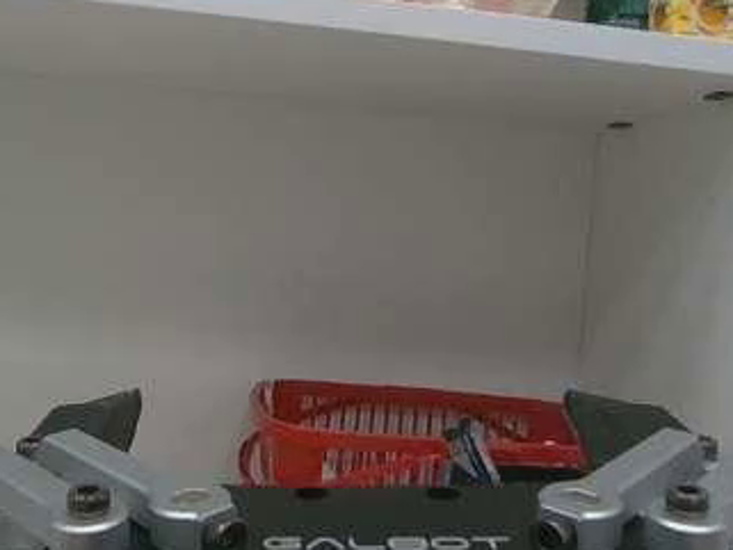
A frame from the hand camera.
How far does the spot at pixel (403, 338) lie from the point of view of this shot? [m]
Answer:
0.693 m.
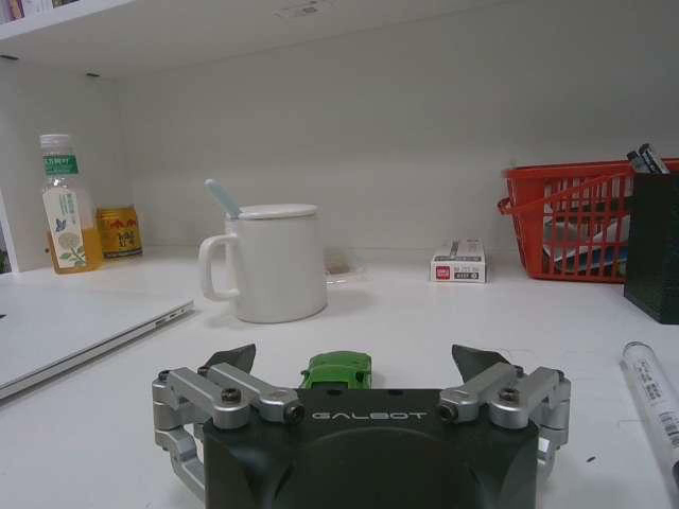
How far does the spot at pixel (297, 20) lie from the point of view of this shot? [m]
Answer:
0.550 m.
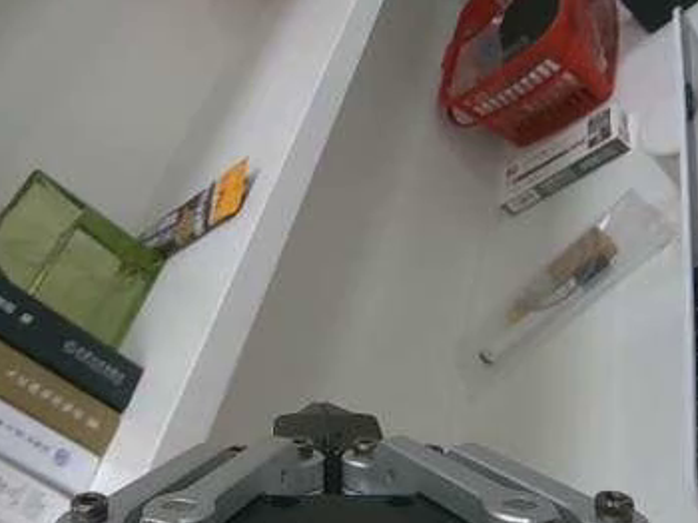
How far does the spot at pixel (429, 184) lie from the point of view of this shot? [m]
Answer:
0.865 m.
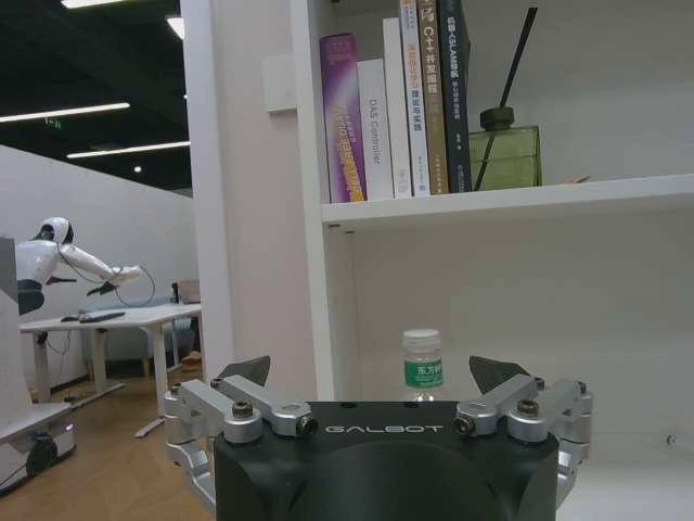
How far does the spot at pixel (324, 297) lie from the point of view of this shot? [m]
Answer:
0.442 m.
